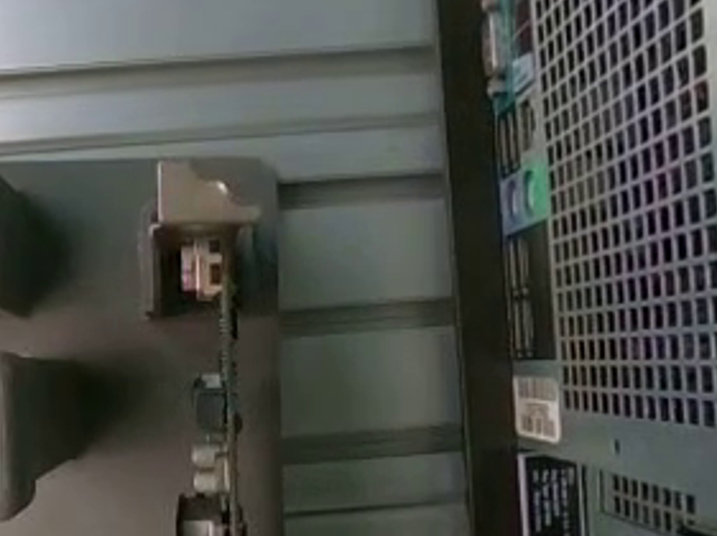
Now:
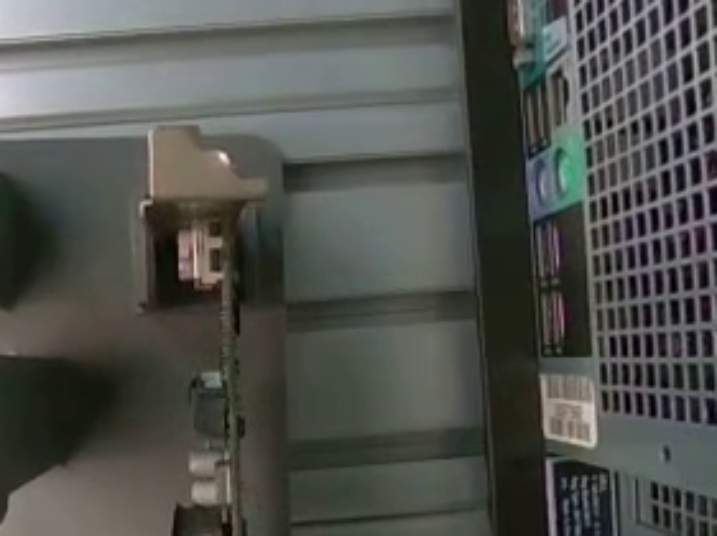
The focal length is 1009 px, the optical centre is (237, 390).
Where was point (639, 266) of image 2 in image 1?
[593, 279]
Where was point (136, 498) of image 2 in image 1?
[144, 487]
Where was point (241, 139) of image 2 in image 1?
[237, 160]
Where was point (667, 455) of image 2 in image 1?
[617, 448]
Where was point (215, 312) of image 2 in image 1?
[214, 320]
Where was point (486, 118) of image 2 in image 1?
[462, 142]
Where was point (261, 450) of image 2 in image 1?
[257, 445]
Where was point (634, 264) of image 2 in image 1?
[589, 277]
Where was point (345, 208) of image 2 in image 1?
[334, 223]
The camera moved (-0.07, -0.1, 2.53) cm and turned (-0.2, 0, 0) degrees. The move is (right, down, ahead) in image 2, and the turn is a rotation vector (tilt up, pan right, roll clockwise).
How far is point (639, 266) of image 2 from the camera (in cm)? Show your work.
Match in image 1: (593, 279)
Lens distortion: small
Without the rotation = (593, 279) rotated by (0.2, 0, 0) degrees = (593, 275)
Shift in x = 593 - 639 = -46 px
Pixels from centre = 593 - 237 = 356 px
Depth = (focal length * move right - pixels from centre * move ahead) / shift = (1009 * (-0.07) - 356 * 2.53) / (-46) = (-70.63 - 900.68) / (-46) = -971.31 / (-46) = 21.1 cm
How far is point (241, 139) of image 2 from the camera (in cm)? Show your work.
Match in image 1: (237, 160)
Lens distortion: small
Without the rotation = (237, 160) rotated by (0.2, 0, 0) degrees = (237, 156)
Shift in y = 156 - 139 = 17 px
Pixels from centre = 156 - 390 = -234 px
Depth = (focal length * move down - pixels from centre * move ahead) / shift = (1009 * (-0.1) - (-234) * 2.53) / 17 = (-100.9 - (-592.02)) / 17 = 491.12 / 17 = 28.9 cm
